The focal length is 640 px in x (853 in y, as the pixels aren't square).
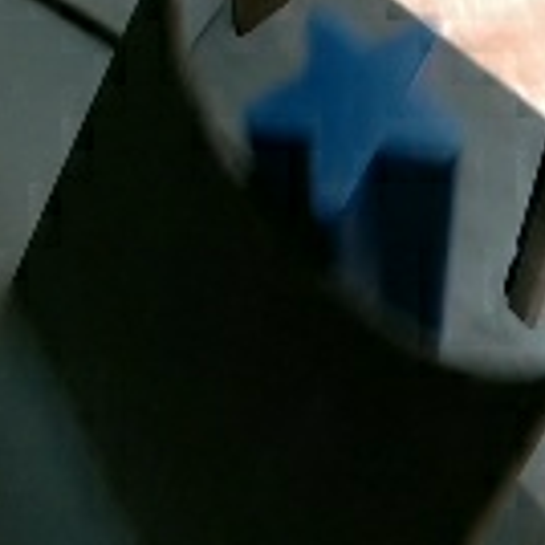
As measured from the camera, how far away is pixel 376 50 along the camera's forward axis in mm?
129

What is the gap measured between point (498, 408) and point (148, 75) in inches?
3.89

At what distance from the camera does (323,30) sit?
137 mm

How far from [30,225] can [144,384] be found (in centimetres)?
7.9

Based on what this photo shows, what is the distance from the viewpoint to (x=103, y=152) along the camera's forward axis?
15.8 cm

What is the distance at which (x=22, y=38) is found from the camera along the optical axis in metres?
0.333

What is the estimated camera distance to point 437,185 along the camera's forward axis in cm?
12.0

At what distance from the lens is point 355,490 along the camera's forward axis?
108mm

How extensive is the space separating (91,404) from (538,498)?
0.233 metres

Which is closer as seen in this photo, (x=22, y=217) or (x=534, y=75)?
(x=22, y=217)

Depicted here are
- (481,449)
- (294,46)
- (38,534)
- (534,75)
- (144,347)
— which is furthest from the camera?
(534,75)

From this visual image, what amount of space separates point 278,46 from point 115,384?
388 mm

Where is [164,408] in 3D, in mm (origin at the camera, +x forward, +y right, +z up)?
(136, -22, -21)

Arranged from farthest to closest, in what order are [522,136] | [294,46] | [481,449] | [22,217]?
[294,46] → [522,136] → [22,217] → [481,449]

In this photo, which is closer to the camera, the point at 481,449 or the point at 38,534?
the point at 481,449

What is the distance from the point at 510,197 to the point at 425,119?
313 millimetres

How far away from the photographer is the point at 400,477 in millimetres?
103

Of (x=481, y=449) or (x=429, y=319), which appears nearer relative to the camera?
(x=481, y=449)

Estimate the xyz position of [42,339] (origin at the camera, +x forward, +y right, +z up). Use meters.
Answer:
(0.163, -0.056, -0.012)

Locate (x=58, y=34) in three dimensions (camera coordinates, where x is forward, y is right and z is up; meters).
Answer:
(0.388, -0.125, 0.106)

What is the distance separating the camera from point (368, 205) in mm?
121

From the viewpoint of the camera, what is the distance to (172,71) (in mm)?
147

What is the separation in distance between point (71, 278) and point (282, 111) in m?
0.066
